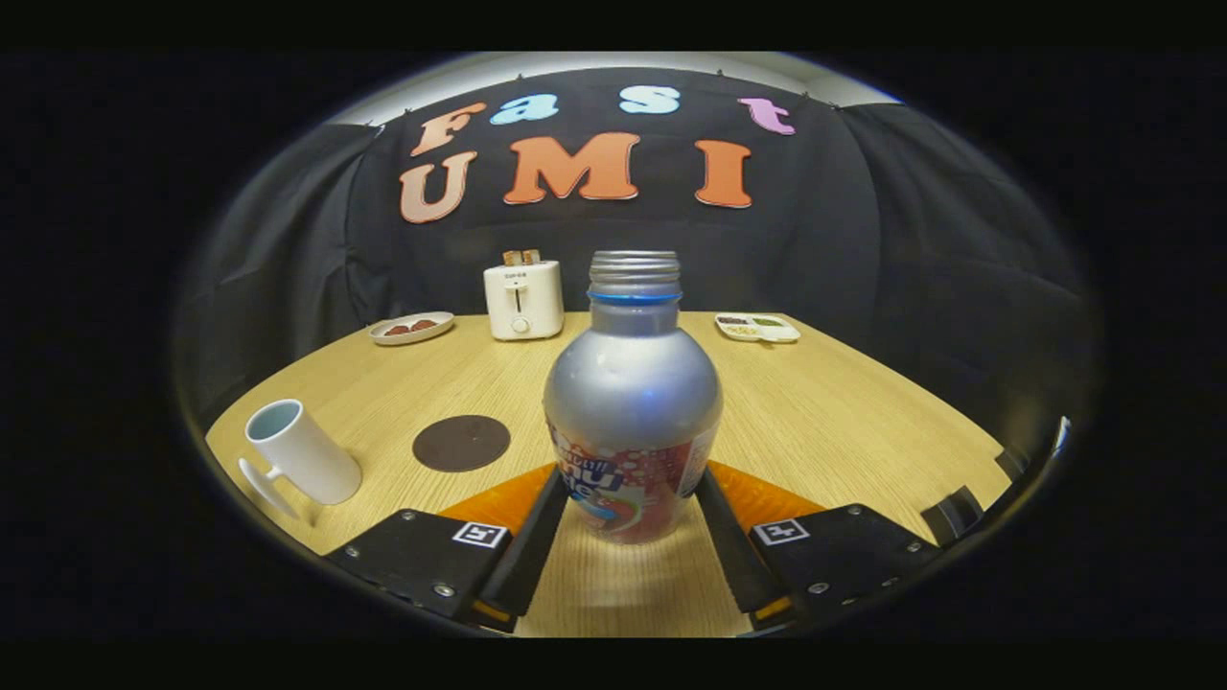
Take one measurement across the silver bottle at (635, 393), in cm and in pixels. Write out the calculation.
True span ≈ 5.8 cm
Edge pixels: (545, 420), (716, 369)
Apparent span = sqrt((716 - 545)^2 + (420 - 369)^2) = 178 px
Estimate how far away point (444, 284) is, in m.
0.696
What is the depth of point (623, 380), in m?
0.095
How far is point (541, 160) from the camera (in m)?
0.554
